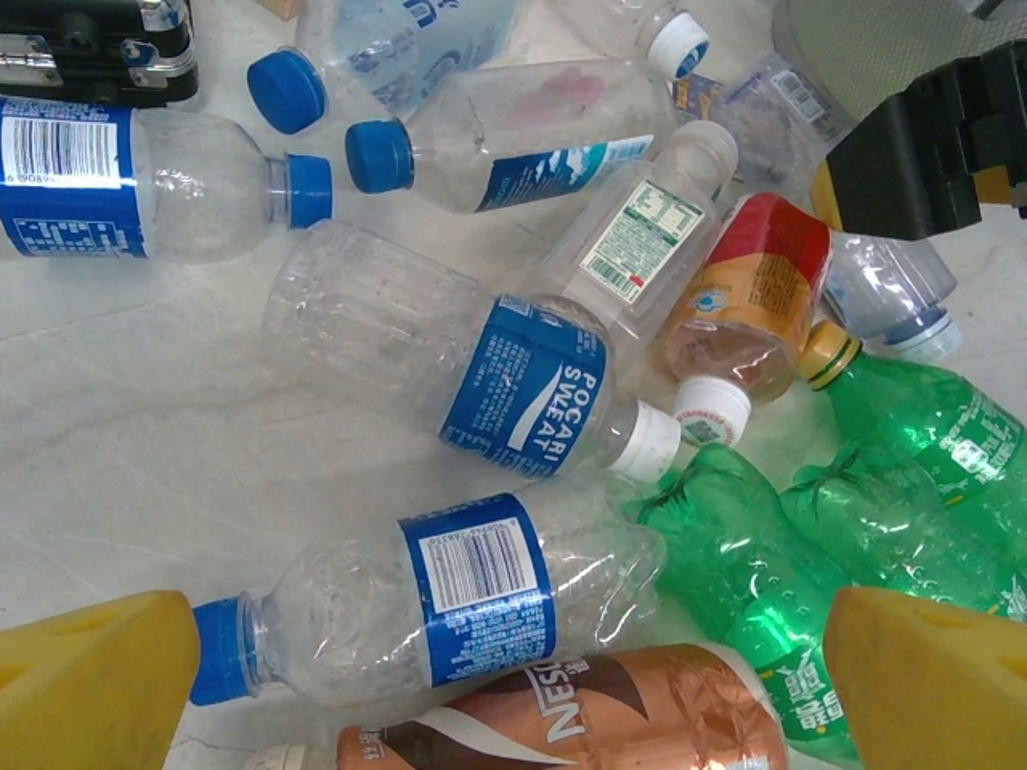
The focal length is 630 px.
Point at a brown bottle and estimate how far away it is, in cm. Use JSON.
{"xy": [578, 730], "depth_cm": 18.6}
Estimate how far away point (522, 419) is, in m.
0.222
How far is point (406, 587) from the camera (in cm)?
18.9
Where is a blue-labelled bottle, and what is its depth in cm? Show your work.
Position in the image: (530, 393)
Edge pixels: (278, 280), (679, 441)
Size in pixels = √((679 - 278)² + (441 - 280)²) = 432 px
Real size ≈ 16.0 cm
Depth = focal length · real size / size in pixels = 630 · 16.0 / 432 = 23.3 cm
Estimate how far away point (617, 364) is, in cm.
24.9
